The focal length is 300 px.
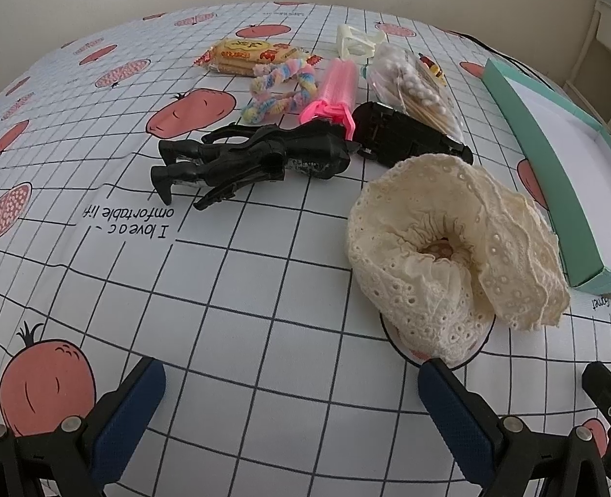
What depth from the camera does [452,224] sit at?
0.113m

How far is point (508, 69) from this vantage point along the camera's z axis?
261 millimetres

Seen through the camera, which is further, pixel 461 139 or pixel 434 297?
pixel 461 139

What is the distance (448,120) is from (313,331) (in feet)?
0.505

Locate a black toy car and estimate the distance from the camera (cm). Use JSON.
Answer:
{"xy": [408, 134], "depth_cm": 15.3}

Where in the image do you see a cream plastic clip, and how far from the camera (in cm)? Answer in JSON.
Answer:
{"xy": [360, 44], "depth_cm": 23.8}

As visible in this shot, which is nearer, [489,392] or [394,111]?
[489,392]

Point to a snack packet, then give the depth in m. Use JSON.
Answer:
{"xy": [247, 56], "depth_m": 0.214}

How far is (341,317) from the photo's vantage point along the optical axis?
12.3 cm

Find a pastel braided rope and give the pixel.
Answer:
(282, 86)

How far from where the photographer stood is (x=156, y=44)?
1.020 ft

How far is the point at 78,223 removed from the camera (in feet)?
0.474

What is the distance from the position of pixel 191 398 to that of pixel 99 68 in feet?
1.441

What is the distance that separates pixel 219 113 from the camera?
0.652ft

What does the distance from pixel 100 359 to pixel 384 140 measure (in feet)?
0.608

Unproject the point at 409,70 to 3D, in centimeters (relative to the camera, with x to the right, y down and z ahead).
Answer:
(6.6, -11.3, 15.6)

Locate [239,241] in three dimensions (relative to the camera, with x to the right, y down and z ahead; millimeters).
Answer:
(-31, -4, 141)

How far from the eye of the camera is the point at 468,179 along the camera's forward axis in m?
0.105

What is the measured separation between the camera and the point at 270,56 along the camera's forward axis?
0.211 m

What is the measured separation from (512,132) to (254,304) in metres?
0.278

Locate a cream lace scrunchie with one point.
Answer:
(452, 252)

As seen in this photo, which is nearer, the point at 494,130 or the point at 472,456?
the point at 472,456

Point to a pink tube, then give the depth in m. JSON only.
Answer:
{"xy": [335, 91], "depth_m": 0.177}
